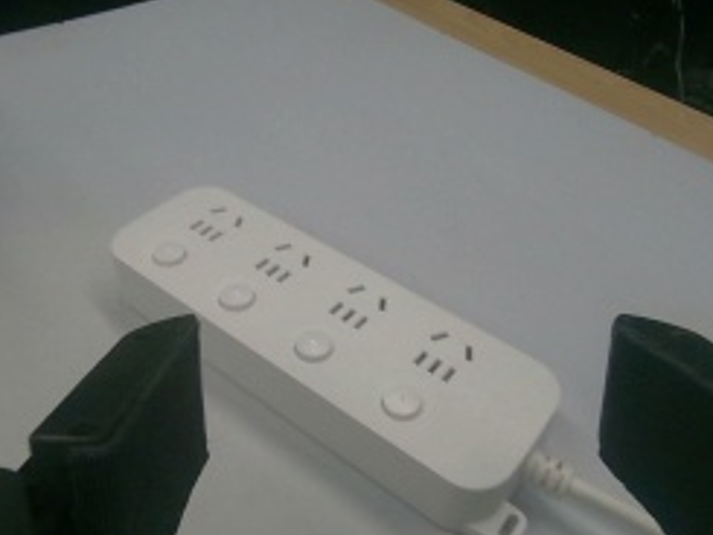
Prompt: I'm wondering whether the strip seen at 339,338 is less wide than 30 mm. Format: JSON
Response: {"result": false}

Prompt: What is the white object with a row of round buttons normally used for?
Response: Powering several electrical devices

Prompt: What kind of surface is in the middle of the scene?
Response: A plain, pale flat surface

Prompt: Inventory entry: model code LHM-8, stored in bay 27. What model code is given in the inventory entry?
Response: The model code in the entry is LHM-8.

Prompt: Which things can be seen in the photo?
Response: A white power strip with its cord, and two dark gripper fingers

